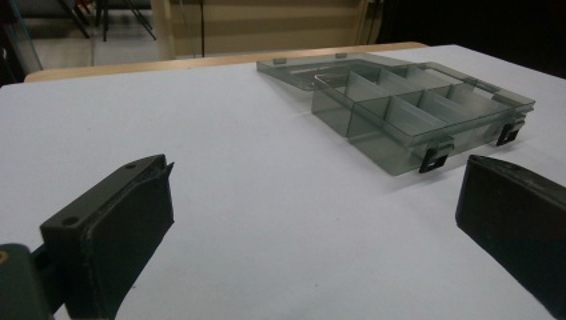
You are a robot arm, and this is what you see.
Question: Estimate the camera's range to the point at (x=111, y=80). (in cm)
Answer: approx. 36 centimetres

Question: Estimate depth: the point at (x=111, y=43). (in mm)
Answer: approx. 2472 millimetres

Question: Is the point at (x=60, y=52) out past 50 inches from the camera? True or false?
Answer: true

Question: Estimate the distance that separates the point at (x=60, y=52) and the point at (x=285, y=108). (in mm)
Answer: approx. 2662 millimetres

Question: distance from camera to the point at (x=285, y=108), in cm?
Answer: approx. 33 centimetres

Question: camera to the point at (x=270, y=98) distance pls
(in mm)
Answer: approx. 349 millimetres

